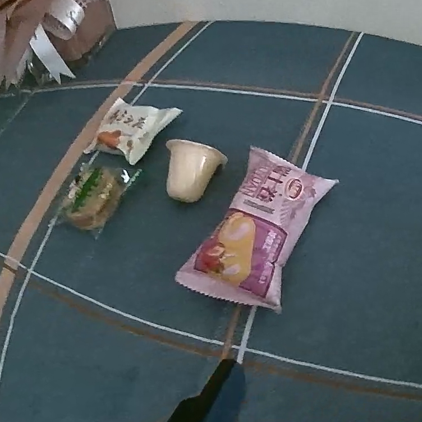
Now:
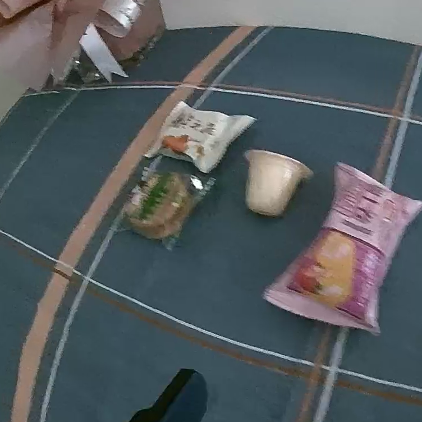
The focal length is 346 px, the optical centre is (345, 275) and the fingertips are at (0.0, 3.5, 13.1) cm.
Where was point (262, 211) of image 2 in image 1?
[180, 198]
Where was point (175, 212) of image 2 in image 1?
[103, 204]
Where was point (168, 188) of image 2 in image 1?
[98, 181]
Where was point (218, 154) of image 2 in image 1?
[145, 146]
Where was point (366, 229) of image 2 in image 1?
[268, 208]
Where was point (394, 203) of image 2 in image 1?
[301, 182]
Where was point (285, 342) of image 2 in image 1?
[199, 322]
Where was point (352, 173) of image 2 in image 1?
[263, 155]
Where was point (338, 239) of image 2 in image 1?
[240, 219]
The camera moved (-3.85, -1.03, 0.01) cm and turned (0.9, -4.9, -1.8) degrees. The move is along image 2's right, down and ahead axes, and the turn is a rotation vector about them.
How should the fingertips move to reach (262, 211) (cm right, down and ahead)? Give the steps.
In image 1: (180, 198)
Lens distortion: too large to triangulate
Depth: about 22.9 cm
Right of the camera: about -5.7 cm
Down from the camera: about -4.3 cm
From the fingertips = (right, down, depth) - fingertips = (-5.7, -4.3, 22.9) - (0.0, 3.5, 13.1) = (-5.7, -7.8, 9.8) cm
Between the fingers? no
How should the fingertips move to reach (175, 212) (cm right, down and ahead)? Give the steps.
In image 1: (103, 204)
Lens distortion: too large to triangulate
Depth: about 22.0 cm
Right of the camera: about -11.9 cm
Down from the camera: about -4.4 cm
From the fingertips = (right, down, depth) - fingertips = (-11.9, -4.4, 22.0) - (0.0, 3.5, 13.1) = (-11.9, -7.9, 8.9) cm
Between the fingers? no
